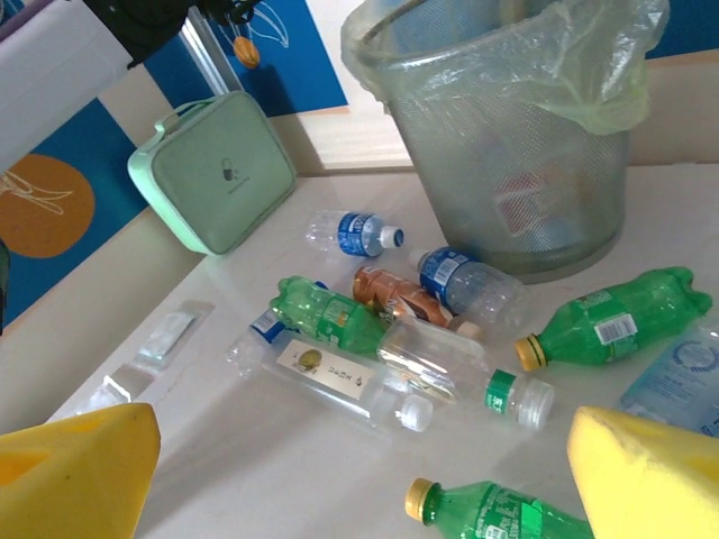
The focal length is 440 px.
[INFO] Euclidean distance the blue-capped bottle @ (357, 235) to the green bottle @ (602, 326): 33.7 centimeters
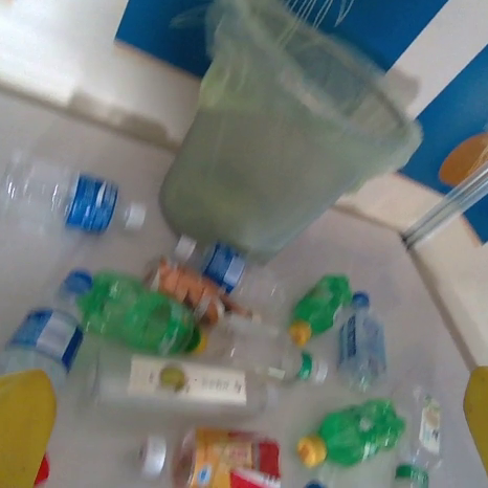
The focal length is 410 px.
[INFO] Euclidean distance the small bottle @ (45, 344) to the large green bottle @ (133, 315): 7.5 centimeters
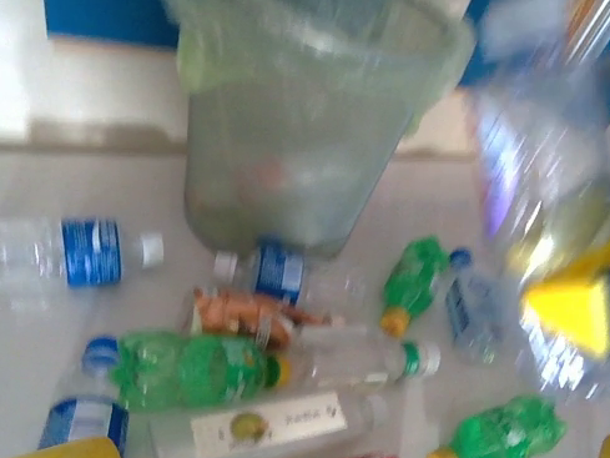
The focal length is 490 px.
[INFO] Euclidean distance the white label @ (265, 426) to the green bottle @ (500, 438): 21.5 centimeters
